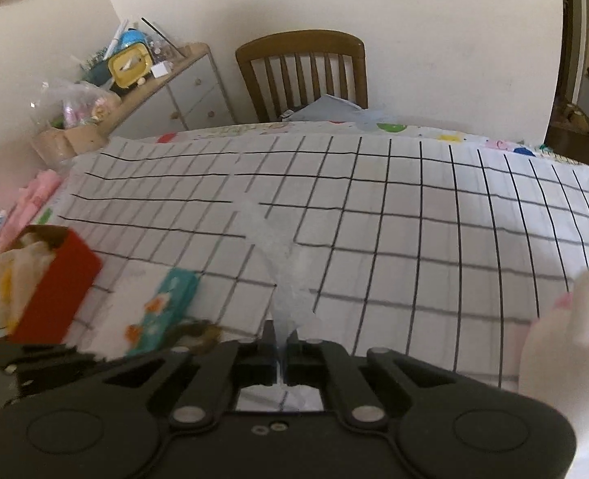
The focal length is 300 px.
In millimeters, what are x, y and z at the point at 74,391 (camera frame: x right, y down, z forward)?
(-53, 36, 52)

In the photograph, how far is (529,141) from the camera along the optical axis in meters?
0.881

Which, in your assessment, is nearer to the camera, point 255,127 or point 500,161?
point 500,161

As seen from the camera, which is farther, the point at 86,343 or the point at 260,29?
the point at 260,29

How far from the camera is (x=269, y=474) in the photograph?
39 millimetres

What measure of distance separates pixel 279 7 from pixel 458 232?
956 mm

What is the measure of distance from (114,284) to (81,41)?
104.0 cm

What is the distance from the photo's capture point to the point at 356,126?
0.395 m

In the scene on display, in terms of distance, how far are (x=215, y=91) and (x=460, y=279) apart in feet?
3.546

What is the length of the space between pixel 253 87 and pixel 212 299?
95.4 cm

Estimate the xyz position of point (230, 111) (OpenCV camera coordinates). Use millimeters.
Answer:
(-253, -521, 1132)

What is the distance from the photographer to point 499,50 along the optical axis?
684 millimetres

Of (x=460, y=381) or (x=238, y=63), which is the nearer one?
(x=460, y=381)

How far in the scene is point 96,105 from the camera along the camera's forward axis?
65.0 centimetres

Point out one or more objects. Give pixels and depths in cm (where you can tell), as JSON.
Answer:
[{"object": "checked tablecloth", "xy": [409, 230], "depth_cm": 26.6}, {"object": "red box", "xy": [58, 292], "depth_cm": 26.0}, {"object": "thin translucent white sheet", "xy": [274, 259]}, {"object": "cluttered sideboard", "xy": [156, 88], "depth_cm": 73.4}]

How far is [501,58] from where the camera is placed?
0.703m

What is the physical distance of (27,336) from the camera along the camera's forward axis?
21.5 cm

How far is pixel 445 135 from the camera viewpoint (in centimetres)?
34.9
